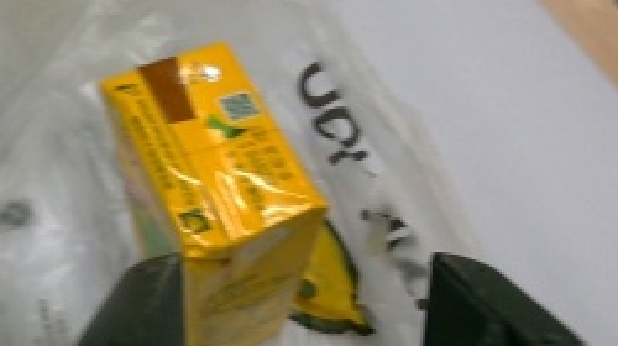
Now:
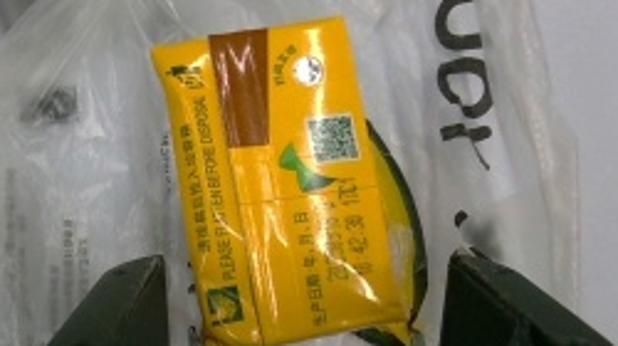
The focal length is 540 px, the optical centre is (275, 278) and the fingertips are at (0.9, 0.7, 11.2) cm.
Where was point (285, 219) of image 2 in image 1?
[221, 157]
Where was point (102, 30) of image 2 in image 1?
[45, 149]
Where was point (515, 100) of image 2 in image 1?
[370, 106]
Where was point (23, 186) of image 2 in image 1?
out of view
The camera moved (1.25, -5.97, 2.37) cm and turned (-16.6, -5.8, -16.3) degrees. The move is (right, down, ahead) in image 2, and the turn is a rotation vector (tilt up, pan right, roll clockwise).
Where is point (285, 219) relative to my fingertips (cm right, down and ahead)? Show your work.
Same point in image 1: (221, 157)
Lens distortion: small
Corrected for the turn = (221, 157) rotated by (16.6, 5.8, 16.3) degrees = (337, -26)
Shift in y = -26 - 219 = -245 px
Pixels from centre = -26 - 278 = -304 px
Depth = (focal length * move down - pixels from centre * move ahead) / shift = (540 * (-5.97) - (-304) * 2.37) / (-245) = (-3223.8 - (-720.48)) / (-245) = -2503.32 / (-245) = 10.2 cm
Right of the camera = (x - centre x) * depth / focal length = (285 - 275) * 10.2 / 540 = 0.2 cm
Down from the camera = (y - centre y) * depth / focal length = (219 - 278) * 10.2 / 540 = -1.1 cm
From the fingertips = (right, down, depth) - fingertips = (0.2, -1.1, 10.2) - (0.9, 0.7, 11.2) = (-0.7, -1.8, -1.0) cm
Would the fingertips close on that exact spot? no
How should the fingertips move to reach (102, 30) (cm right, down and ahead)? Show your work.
Same point in image 1: (45, 149)
Lens distortion: small
Corrected for the turn = (45, 149) rotated by (16.6, 5.8, 16.3) degrees = (153, -85)
Shift in y = -85 - 30 = -115 px
Pixels from centre = -85 - 278 = -363 px
Depth = (focal length * move down - pixels from centre * move ahead) / shift = (540 * (-5.97) - (-363) * 2.37) / (-115) = (-3223.8 - (-860.31)) / (-115) = -2363.49 / (-115) = 20.6 cm
Right of the camera = (x - centre x) * depth / focal length = (102 - 275) * 20.6 / 540 = -6.6 cm
Down from the camera = (y - centre y) * depth / focal length = (30 - 278) * 20.6 / 540 = -9.5 cm
From the fingertips = (right, down, depth) - fingertips = (-6.6, -9.5, 20.6) - (0.9, 0.7, 11.2) = (-7.5, -10.2, 9.4) cm
Would the fingertips close on that exact spot? no
